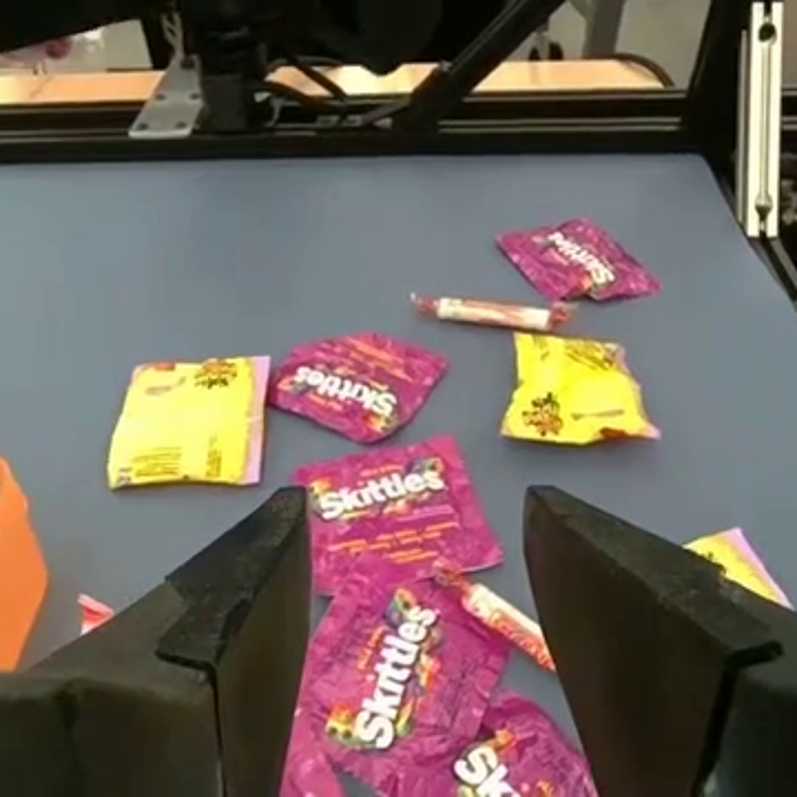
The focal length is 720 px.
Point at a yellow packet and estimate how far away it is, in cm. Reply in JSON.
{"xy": [189, 435], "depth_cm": 35.6}
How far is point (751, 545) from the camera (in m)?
0.31
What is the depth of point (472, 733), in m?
0.26
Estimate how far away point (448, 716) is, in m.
0.26
